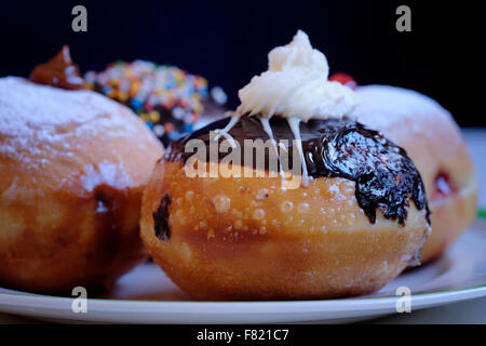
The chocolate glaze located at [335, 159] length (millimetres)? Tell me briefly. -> Best guess, 71 millimeters.
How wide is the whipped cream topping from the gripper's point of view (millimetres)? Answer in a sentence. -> It measures about 33 millimeters.
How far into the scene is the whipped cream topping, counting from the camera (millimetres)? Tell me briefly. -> About 244 millimeters from the camera.
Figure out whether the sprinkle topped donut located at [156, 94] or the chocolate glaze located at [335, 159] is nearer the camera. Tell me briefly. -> the chocolate glaze
